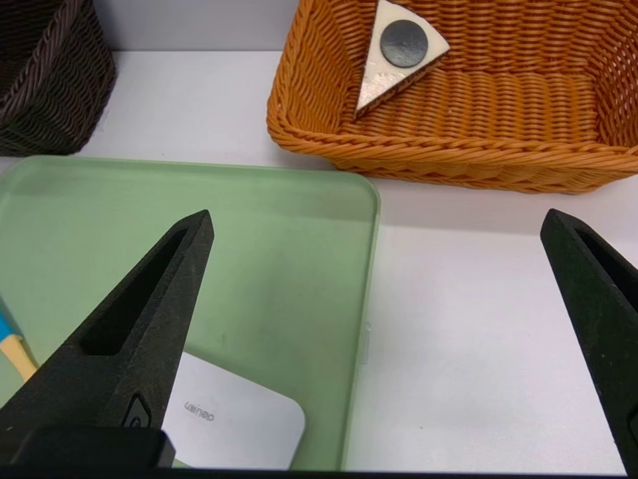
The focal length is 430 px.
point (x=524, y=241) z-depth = 13 inches.
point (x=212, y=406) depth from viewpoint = 11 inches.
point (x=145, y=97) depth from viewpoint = 19 inches.
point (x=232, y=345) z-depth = 13 inches.
